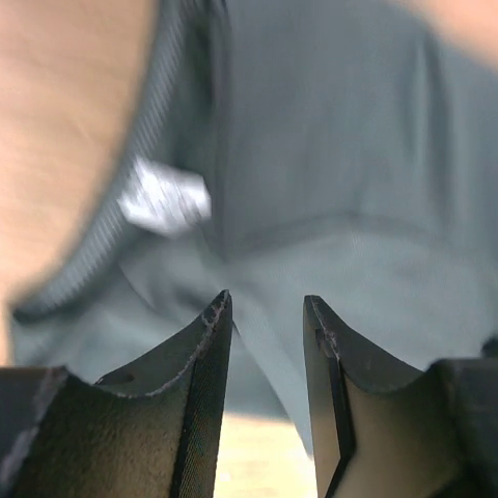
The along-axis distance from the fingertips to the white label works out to 38 millimeters.
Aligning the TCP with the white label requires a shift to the left.
